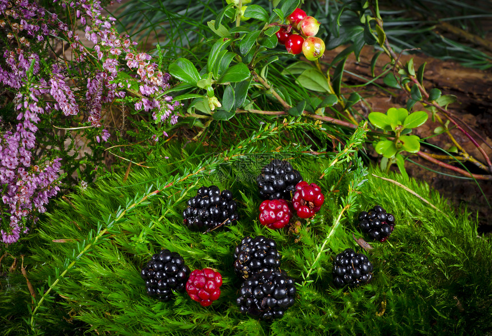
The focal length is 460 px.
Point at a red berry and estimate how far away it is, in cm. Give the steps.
Position in the image: (204, 286)
Endpoints: (199, 303), (209, 268)
Size in pixels = √((209 - 199)² + (303 - 268)²) = 36 px
True size ≈ 1.3 cm
Depth = focal length · true size / size in pixels = 460 · 1.3 / 36 = 16.6 cm
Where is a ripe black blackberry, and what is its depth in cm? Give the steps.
Position in the image: (266, 295)
Endpoints: (238, 305), (294, 285)
Size in pixels = √((294 - 238)² + (305 - 285)²) = 59 px
True size ≈ 2.1 cm
Depth = focal length · true size / size in pixels = 460 · 2.1 / 59 = 16.4 cm
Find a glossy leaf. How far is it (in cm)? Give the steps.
Position in the image: (184, 71)
Endpoints: (171, 63), (199, 79)
Size in pixels = √((199 - 171)² + (79 - 63)²) = 32 px
True size ≈ 1.3 cm
Depth = focal length · true size / size in pixels = 460 · 1.3 / 32 = 18.7 cm
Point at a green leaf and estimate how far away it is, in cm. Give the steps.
Position in the image: (217, 52)
Endpoints: (208, 70), (225, 38)
Size in pixels = √((225 - 208)² + (70 - 38)²) = 36 px
True size ≈ 1.4 cm
Depth = focal length · true size / size in pixels = 460 · 1.4 / 36 = 17.9 cm
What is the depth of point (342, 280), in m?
0.168
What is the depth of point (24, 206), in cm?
19.4
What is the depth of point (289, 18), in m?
0.188
